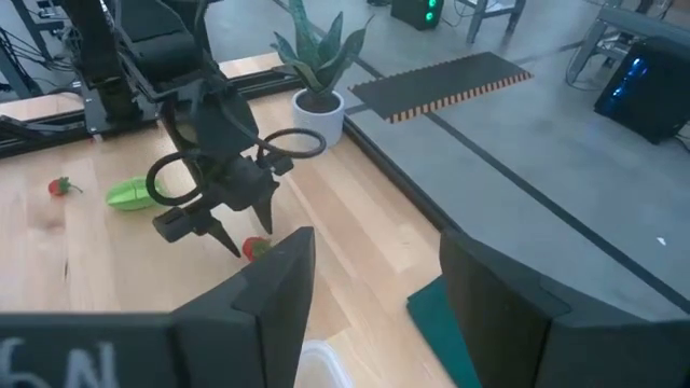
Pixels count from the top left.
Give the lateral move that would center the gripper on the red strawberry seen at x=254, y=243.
130 mm left
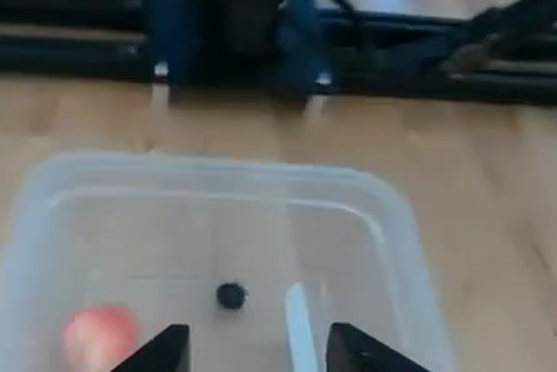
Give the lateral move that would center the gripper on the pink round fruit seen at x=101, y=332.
59 mm left
